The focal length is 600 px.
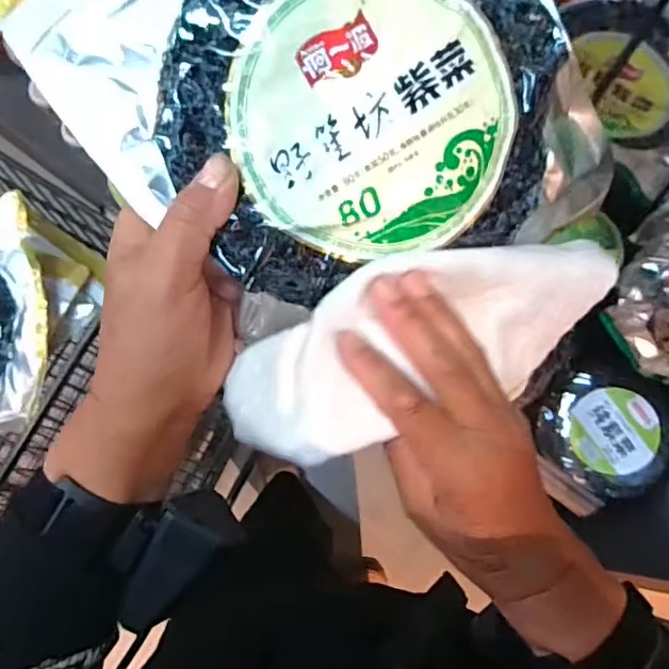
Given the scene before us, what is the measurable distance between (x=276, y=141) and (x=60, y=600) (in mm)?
249

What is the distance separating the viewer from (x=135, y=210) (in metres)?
0.291

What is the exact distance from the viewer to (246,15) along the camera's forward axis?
278 mm

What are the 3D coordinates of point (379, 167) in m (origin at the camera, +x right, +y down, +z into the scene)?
(0.022, -0.083, 0.297)

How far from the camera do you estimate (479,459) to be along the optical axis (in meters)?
0.286

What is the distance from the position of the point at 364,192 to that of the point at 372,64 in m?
0.060

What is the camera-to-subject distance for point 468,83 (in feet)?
0.972

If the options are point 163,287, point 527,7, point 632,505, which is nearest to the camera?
point 163,287

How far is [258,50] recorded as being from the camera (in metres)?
0.281

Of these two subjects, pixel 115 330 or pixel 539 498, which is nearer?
pixel 115 330

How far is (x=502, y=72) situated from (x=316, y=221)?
0.119 metres

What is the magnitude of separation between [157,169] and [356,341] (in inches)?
5.13

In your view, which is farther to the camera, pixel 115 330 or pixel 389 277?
pixel 389 277

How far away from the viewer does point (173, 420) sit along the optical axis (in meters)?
0.297

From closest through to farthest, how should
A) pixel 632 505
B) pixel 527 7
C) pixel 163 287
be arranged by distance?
pixel 163 287 → pixel 527 7 → pixel 632 505

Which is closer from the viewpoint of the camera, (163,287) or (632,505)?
(163,287)

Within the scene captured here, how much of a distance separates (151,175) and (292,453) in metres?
0.157

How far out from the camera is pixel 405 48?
0.948 feet

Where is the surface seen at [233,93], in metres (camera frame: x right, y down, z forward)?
(-0.048, -0.115, 0.285)

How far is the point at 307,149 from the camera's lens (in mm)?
293

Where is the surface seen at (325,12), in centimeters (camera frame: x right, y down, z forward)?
(-0.4, -15.2, 28.3)

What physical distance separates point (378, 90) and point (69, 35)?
152 millimetres

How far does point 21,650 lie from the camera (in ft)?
0.941
